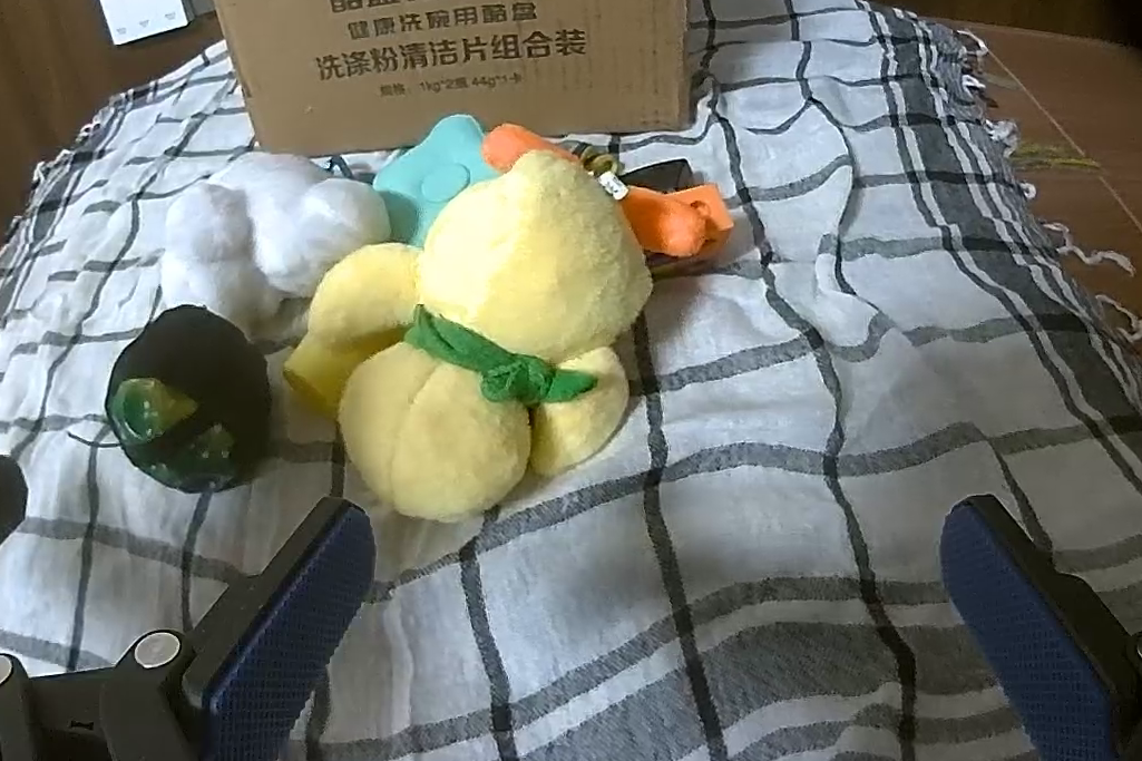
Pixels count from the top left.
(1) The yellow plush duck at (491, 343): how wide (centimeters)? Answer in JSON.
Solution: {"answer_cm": 10}
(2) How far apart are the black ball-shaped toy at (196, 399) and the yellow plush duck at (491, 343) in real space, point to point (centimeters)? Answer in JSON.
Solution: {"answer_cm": 10}
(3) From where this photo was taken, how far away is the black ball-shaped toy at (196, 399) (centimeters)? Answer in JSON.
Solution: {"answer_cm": 18}
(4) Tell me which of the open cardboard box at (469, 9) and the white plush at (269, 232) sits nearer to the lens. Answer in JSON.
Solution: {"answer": "white plush"}
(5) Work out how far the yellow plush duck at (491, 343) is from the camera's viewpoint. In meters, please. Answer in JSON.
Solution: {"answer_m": 0.19}
